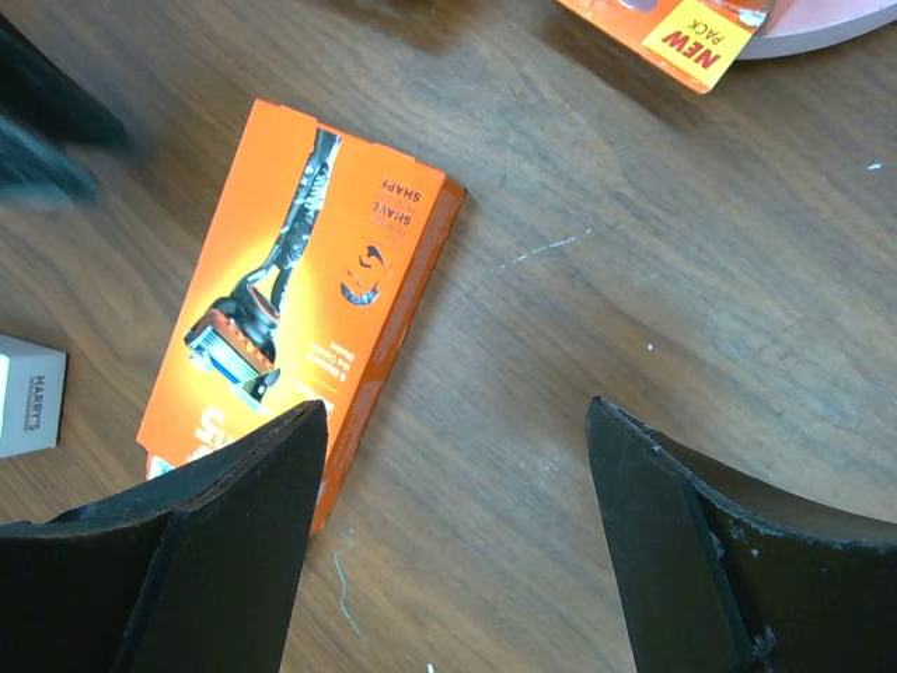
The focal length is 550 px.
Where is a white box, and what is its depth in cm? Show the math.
Location: (32, 370)
Endpoints: (32, 344), (32, 450)
Span in the image = 450 - 344 = 106 px
Physical span ≈ 6.0 cm
Depth = focal length · physical span / span in the image = 550 · 6.0 / 106 = 31.1 cm
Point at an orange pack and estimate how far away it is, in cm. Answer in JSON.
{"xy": [328, 230], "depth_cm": 23.3}
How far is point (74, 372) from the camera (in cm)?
31.5
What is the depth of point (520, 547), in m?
0.236
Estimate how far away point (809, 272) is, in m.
0.198
